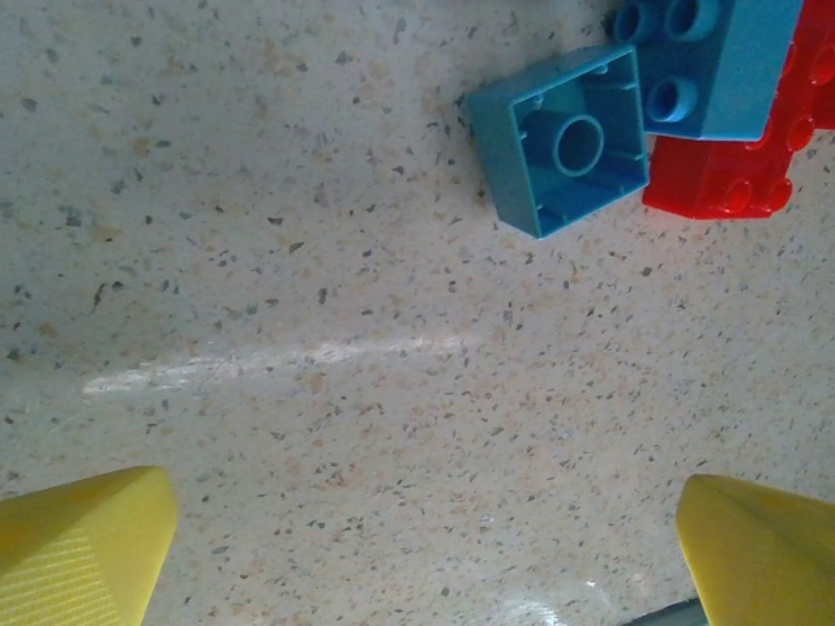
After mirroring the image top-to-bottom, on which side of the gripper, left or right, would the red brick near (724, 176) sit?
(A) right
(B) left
A
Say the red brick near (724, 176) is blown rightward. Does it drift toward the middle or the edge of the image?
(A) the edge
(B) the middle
A
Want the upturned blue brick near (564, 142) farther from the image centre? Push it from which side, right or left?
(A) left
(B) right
A
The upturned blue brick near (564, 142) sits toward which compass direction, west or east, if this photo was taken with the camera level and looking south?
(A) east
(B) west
B
